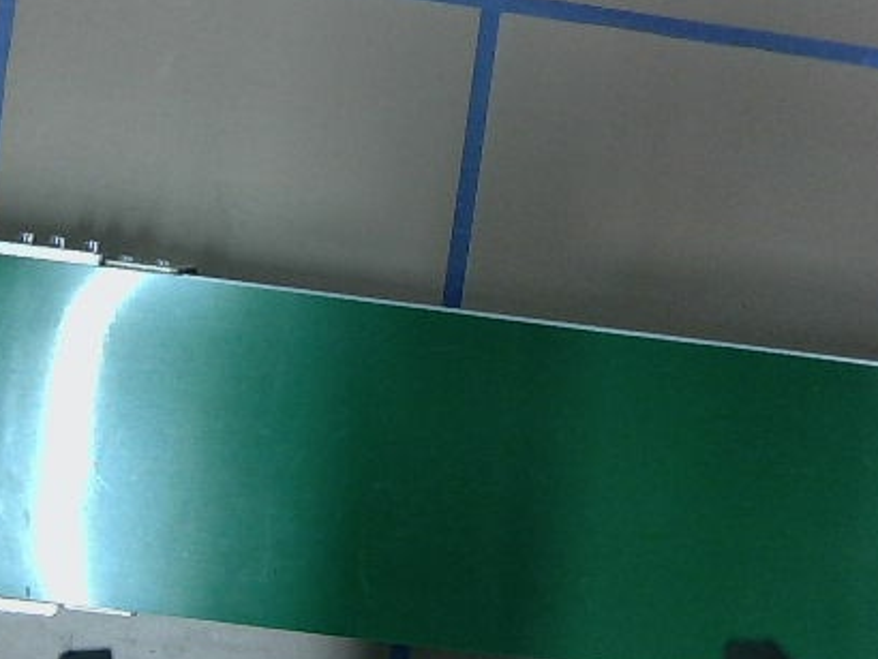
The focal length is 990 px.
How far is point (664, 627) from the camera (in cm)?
44.2
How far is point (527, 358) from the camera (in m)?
0.438
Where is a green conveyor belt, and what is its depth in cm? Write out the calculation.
Location: (129, 441)
Endpoints: (447, 646), (484, 316)
Size in pixels = √((484 - 447)² + (646 - 316)²) = 332 px
True size ≈ 14.7 cm
Depth = focal length × true size / size in pixels = 990 × 14.7 / 332 = 43.8 cm
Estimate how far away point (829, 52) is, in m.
0.512
